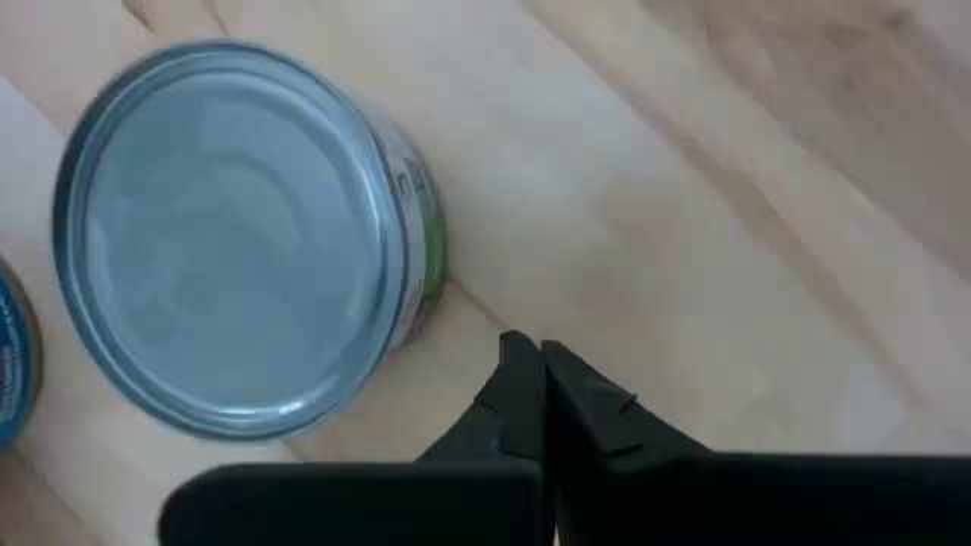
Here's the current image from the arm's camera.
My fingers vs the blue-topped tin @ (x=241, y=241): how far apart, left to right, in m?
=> left: 0.060 metres
